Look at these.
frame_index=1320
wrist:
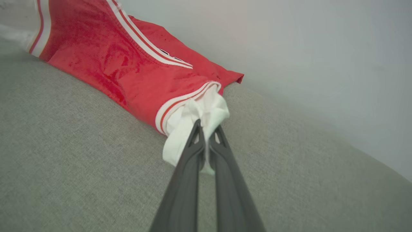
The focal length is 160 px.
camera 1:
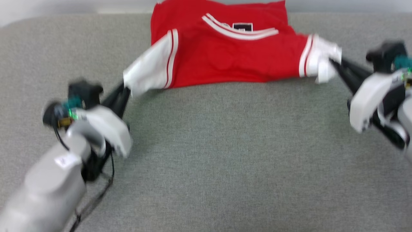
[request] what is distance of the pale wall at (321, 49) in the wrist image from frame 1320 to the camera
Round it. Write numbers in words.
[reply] Thirty-three centimetres
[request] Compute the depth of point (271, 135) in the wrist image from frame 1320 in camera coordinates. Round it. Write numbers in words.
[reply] Twenty-four centimetres
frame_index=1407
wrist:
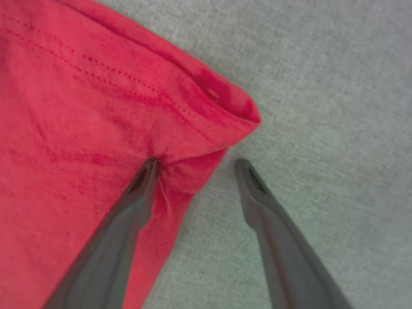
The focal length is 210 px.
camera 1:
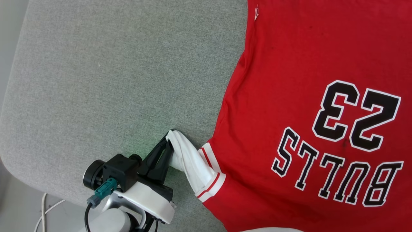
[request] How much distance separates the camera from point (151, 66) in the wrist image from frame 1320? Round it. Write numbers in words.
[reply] Twenty-two centimetres
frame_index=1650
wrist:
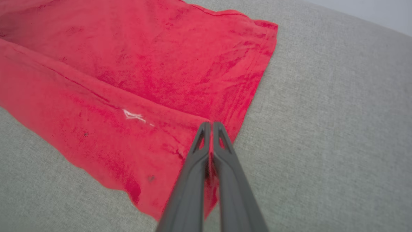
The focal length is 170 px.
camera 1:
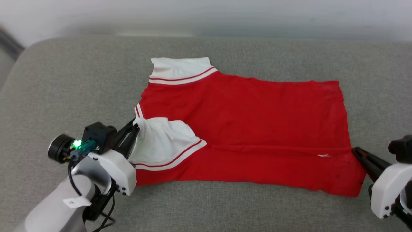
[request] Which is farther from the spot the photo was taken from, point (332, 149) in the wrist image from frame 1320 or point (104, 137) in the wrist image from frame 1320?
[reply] Point (332, 149) in the wrist image from frame 1320
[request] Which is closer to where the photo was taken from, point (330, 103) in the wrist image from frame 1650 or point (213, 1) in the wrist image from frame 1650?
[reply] Point (330, 103) in the wrist image from frame 1650
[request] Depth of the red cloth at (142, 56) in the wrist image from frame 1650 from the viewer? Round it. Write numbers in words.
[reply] Twenty centimetres
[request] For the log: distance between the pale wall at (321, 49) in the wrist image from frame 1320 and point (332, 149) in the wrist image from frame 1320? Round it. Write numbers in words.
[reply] Twenty-two centimetres
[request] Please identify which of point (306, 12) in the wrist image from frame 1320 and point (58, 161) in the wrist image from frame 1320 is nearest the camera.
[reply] Point (58, 161) in the wrist image from frame 1320
